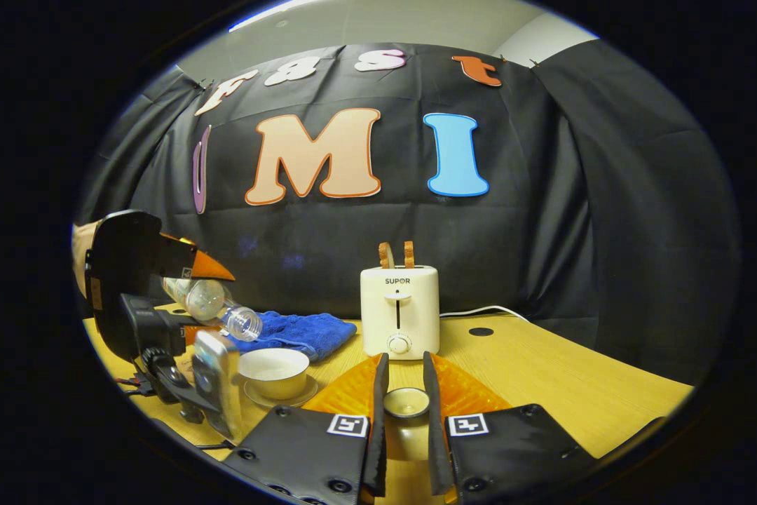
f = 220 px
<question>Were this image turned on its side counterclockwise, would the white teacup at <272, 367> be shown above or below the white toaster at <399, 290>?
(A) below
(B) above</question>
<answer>(A)</answer>
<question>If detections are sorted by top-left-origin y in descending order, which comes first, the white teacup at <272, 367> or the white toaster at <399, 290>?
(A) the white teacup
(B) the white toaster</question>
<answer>(A)</answer>
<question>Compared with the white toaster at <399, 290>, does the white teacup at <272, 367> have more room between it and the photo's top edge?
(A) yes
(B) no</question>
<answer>(A)</answer>
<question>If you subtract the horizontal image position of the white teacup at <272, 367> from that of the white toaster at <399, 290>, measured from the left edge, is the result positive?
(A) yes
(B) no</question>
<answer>(A)</answer>
